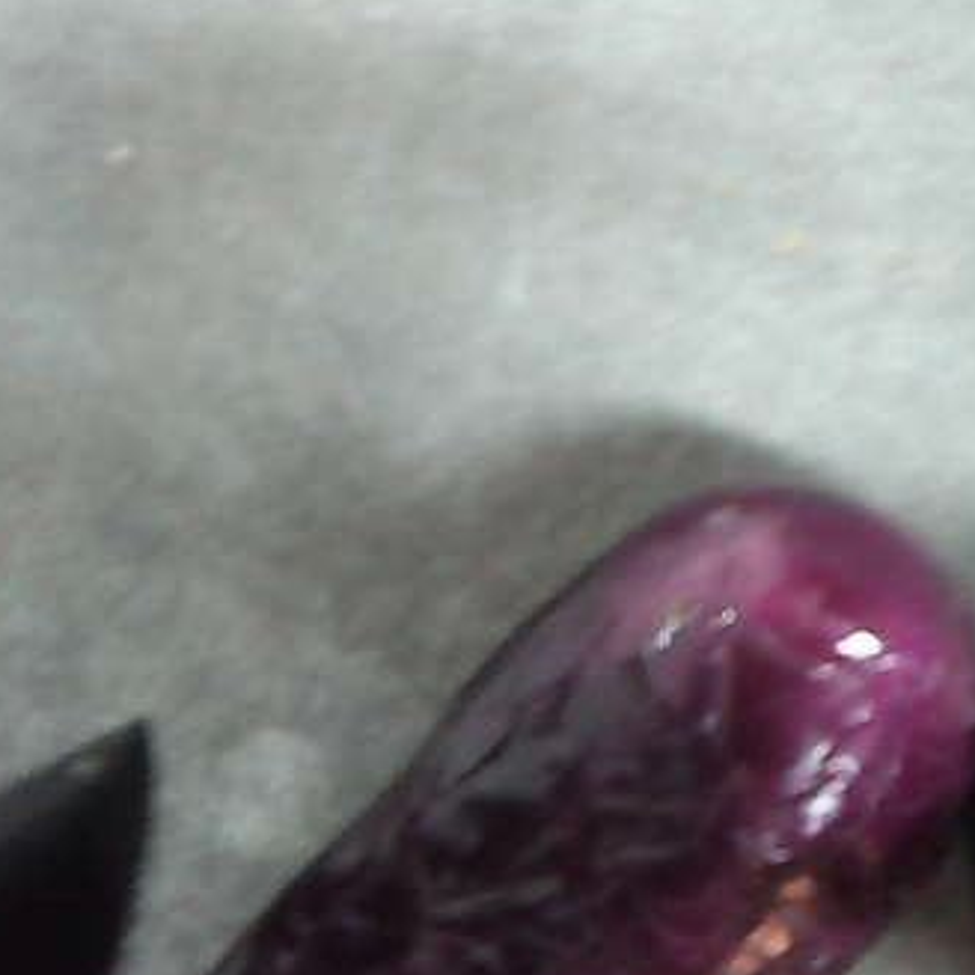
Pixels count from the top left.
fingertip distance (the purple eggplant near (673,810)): 26 millimeters
